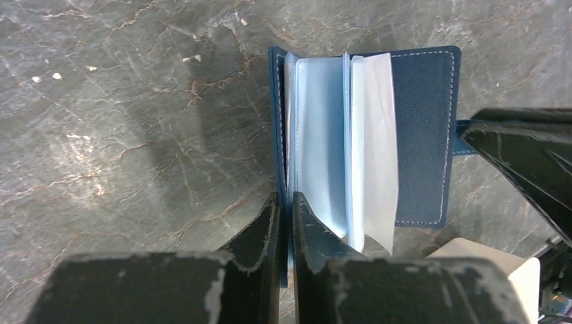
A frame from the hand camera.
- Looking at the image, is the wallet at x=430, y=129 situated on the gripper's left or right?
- Looks like right.
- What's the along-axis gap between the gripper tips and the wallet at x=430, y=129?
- Estimated 3.2 cm.
